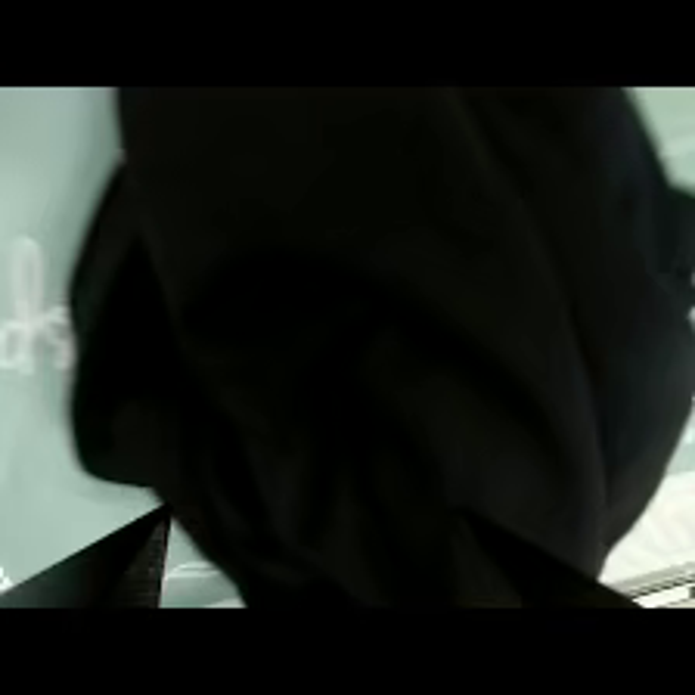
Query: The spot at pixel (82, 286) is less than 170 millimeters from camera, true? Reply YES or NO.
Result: NO
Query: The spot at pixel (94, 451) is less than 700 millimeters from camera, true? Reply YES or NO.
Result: YES
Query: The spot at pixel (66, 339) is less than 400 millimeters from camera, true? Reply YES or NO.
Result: YES
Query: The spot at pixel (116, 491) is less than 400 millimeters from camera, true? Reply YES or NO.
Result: YES
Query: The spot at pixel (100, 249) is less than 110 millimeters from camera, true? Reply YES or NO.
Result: NO
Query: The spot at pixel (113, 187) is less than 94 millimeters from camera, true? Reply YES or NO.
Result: NO
